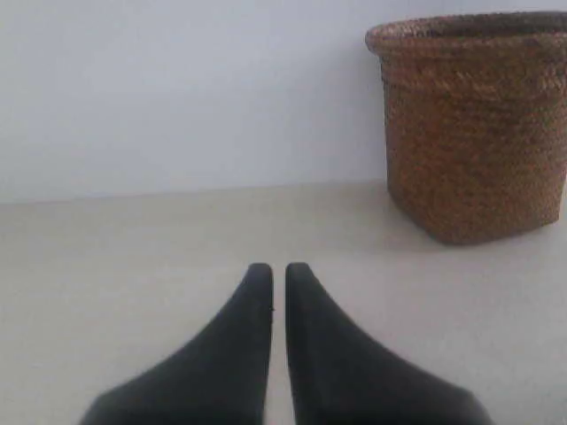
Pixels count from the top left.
In this picture, how far from the camera is point <86, 299>? Roughly is fine. Don't use digits. forty-eight centimetres
Estimate how far from the lens the basket seen at <474, 124> is. Roughly is fine. Don't use digits. forty-five centimetres
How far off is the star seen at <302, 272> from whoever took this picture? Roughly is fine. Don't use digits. no star in view
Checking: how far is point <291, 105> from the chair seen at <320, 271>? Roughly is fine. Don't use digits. no chair in this image
